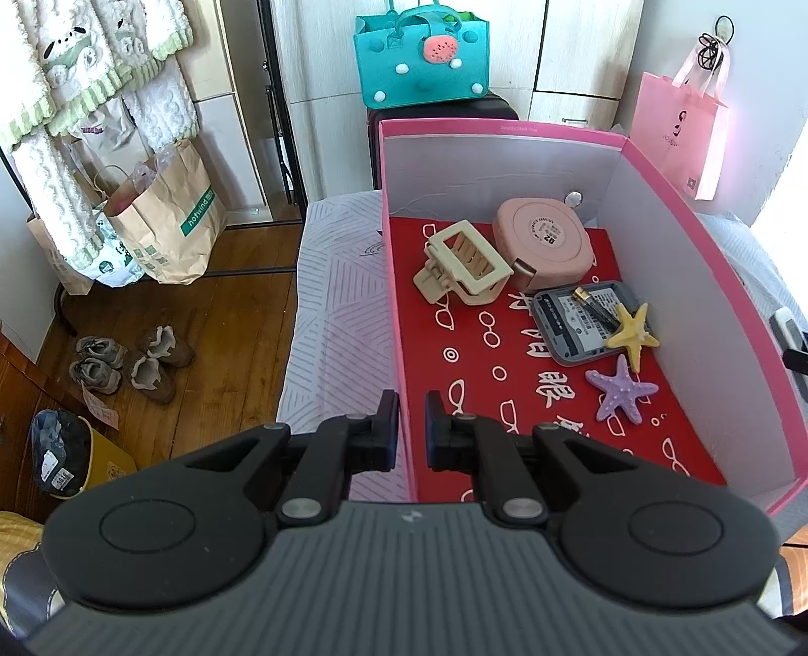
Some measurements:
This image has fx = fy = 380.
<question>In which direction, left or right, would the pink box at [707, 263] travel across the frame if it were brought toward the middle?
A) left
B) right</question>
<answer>A</answer>
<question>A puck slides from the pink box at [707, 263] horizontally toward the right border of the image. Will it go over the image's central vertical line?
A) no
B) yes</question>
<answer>A</answer>
